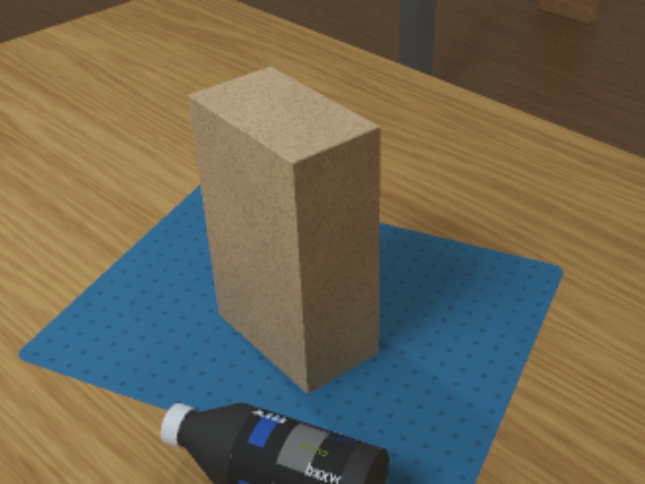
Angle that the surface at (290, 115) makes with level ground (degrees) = 0°
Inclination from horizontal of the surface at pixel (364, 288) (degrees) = 90°
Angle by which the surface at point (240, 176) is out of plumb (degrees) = 0°
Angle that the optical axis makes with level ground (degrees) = 36°
